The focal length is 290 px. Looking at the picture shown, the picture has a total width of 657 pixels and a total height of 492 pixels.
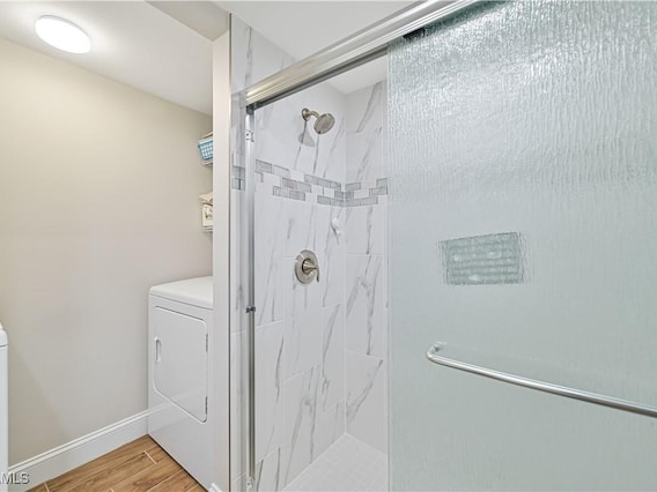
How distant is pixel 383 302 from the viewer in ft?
6.07

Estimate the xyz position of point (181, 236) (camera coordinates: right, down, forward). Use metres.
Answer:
(-1.06, -0.07, 2.05)

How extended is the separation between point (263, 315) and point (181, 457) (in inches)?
37.4

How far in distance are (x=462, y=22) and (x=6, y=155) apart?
202 centimetres

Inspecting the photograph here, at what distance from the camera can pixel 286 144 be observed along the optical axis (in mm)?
1563

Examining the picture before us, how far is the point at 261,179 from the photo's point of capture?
143 cm

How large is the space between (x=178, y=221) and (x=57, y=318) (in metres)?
0.86

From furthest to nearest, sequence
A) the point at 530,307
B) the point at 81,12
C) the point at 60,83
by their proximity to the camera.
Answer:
1. the point at 60,83
2. the point at 81,12
3. the point at 530,307

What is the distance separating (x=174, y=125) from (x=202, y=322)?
144 cm

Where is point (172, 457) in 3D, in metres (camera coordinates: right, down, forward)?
(-0.88, 1.20, 1.62)

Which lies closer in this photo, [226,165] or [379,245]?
[226,165]

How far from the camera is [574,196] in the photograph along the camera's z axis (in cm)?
71

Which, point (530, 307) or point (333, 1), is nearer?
point (530, 307)

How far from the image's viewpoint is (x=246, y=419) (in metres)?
1.35

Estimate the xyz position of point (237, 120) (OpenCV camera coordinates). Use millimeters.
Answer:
(-414, -568, 1307)

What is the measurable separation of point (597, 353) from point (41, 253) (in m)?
2.25

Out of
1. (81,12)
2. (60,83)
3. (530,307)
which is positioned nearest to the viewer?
(530,307)

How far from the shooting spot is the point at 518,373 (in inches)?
30.3

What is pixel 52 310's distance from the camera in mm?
1500

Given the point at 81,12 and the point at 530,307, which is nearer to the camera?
the point at 530,307

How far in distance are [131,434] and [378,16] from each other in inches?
105

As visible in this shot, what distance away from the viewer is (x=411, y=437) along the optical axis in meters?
0.94

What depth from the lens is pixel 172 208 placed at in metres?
2.00
